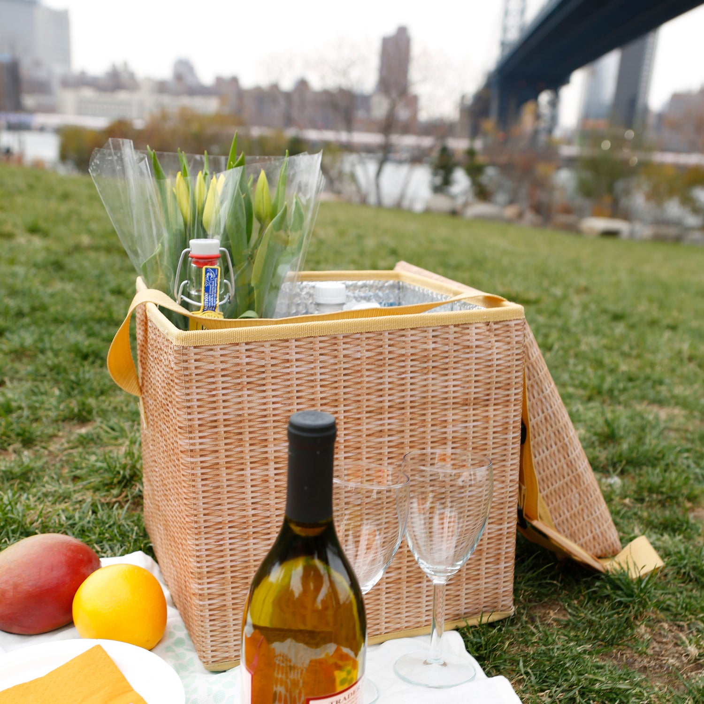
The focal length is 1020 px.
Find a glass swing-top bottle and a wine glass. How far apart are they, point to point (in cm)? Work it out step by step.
Glass swing-top bottle: at (204, 279), depth ≈ 87.7 cm
Wine glass: at (444, 545), depth ≈ 80.4 cm
Gap across the image ≈ 29.4 cm
Depth gap = 87.7 - 80.4 = 7.3 cm
Total distance = √(gap across the image² + depth gap²) = √(29.4² + 7.3²) = 30.3 cm
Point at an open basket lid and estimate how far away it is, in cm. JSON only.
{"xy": [561, 477], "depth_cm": 104.5}
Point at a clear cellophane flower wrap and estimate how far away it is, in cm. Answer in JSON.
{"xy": [215, 213], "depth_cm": 92.1}
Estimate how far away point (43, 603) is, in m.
0.91
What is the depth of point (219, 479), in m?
0.85
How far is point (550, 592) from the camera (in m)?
1.05
